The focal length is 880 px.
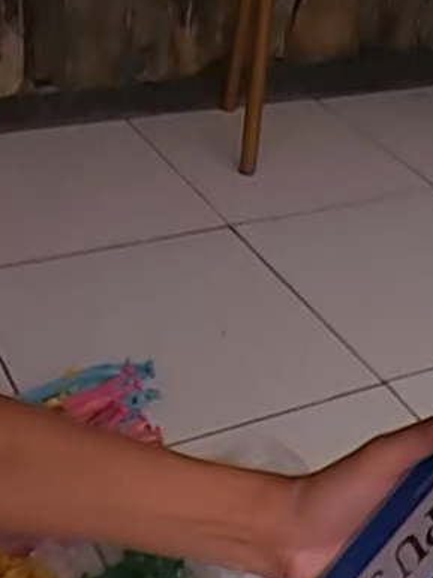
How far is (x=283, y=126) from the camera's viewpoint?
1539 millimetres

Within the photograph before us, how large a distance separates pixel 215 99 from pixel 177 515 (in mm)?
1177

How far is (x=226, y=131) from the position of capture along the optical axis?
1435mm

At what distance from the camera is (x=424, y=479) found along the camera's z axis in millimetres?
364

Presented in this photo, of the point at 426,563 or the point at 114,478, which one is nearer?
the point at 426,563

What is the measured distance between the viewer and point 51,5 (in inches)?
52.67

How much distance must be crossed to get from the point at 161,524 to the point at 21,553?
1.177 feet

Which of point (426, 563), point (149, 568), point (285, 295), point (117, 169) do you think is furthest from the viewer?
point (117, 169)

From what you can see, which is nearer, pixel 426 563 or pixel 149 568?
pixel 426 563

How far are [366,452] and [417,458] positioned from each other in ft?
0.074

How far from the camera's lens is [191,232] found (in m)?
1.233

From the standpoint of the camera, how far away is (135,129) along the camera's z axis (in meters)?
1.413

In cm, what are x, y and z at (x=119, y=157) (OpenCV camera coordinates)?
(-15.2, -20.3, 140.3)

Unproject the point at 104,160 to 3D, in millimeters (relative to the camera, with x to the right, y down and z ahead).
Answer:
(-175, -199, 1407)

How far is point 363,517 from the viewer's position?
0.378 m

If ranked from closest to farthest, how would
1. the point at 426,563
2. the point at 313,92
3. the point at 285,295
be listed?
the point at 426,563
the point at 285,295
the point at 313,92

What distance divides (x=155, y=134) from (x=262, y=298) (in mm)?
388

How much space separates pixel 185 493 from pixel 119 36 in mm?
1119

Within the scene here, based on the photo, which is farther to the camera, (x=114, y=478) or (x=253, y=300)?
(x=253, y=300)

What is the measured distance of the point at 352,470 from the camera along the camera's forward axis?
0.379 meters

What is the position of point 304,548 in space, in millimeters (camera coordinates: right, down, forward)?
(40, 117, 385)

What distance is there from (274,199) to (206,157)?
0.149 meters

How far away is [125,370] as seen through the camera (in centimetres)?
84.4
